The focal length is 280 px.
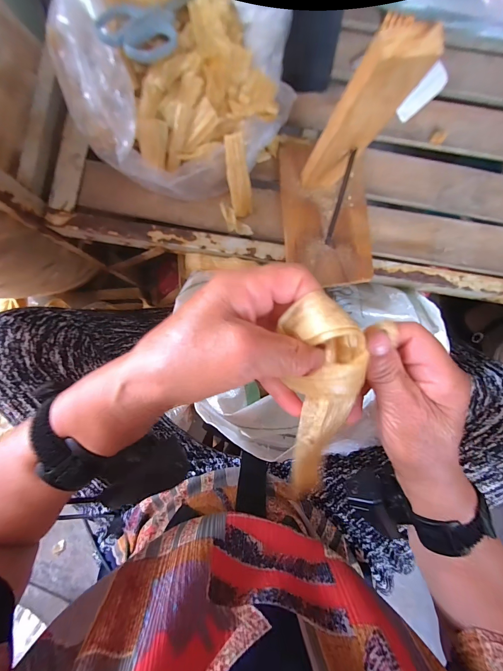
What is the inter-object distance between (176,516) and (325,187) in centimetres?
40.6

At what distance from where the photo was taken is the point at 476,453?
1.000 ft

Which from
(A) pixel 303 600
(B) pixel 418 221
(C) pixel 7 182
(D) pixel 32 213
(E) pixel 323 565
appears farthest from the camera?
(B) pixel 418 221

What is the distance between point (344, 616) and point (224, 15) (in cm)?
54.3

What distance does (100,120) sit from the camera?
274 mm

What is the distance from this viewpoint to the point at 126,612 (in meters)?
0.176

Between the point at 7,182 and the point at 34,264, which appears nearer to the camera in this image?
the point at 7,182

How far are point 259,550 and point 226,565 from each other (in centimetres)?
3.8

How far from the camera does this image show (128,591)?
0.191 m

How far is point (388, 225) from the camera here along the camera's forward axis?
0.354m

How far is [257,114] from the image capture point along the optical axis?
0.996 ft

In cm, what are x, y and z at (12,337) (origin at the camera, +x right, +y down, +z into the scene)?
(-25.8, 0.2, 30.8)

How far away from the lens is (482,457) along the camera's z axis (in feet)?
0.991

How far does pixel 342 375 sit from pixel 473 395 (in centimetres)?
28.9

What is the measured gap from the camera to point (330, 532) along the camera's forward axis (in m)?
0.317

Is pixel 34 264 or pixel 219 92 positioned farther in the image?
pixel 34 264

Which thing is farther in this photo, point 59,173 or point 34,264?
point 34,264

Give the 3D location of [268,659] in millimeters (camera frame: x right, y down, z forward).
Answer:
(10, 178, 156)

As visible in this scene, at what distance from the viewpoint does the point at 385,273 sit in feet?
1.156

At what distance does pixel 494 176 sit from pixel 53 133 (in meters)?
0.543

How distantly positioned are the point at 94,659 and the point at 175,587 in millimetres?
48

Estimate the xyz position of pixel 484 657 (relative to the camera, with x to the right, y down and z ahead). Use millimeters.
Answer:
(163, 225, 196)

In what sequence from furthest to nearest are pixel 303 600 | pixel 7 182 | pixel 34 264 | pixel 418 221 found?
pixel 34 264
pixel 418 221
pixel 7 182
pixel 303 600
